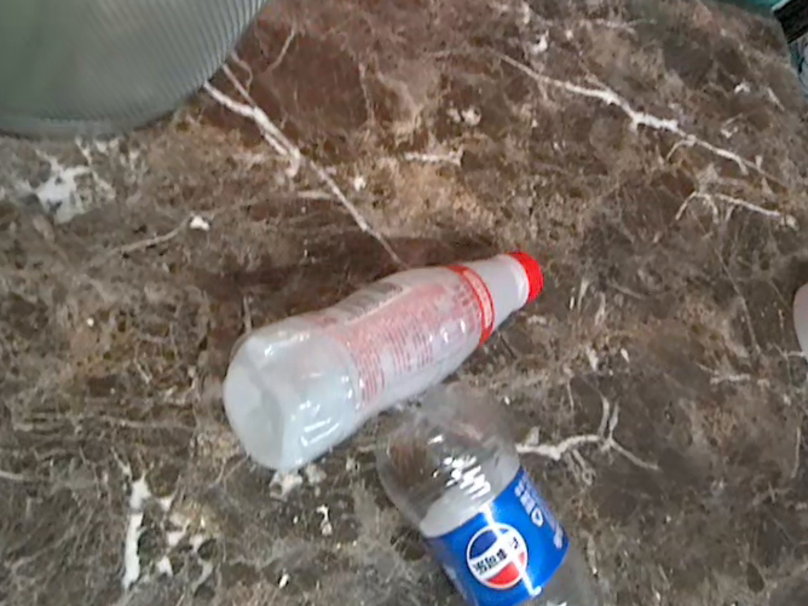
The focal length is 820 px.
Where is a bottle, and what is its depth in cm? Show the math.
Location: (328, 367)
Endpoints: (352, 294), (415, 395)
Span in the image = √((415 − 352)² + (395 − 294)²) = 119 px
True span ≈ 5.2 cm
Distance = focal length × true span / span in the image = 820 × 5.2 / 119 = 35.8 cm
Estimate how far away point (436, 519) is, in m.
0.364
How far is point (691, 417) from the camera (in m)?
0.547
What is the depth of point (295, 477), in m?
0.379
